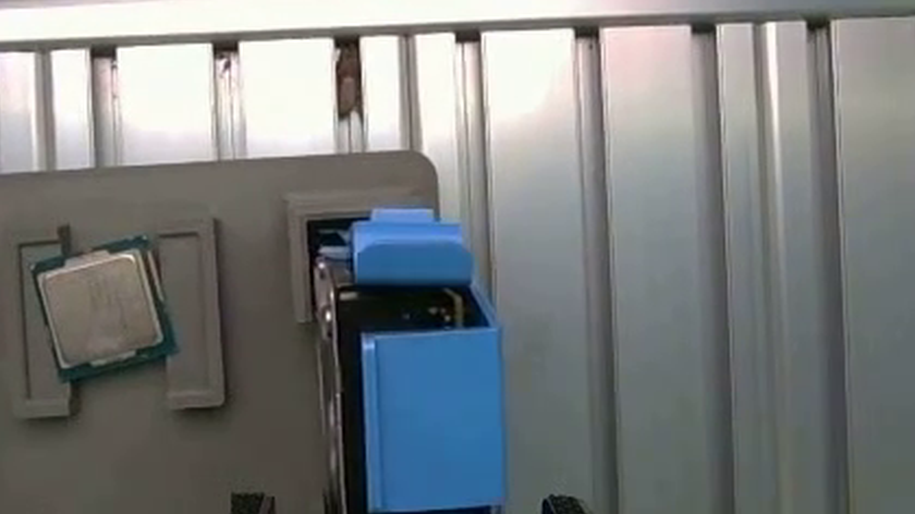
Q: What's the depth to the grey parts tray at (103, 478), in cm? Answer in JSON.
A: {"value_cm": 27.3}
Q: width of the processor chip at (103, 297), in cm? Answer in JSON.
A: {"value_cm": 3.5}
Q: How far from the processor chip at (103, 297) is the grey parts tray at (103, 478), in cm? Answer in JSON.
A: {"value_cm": 6.0}
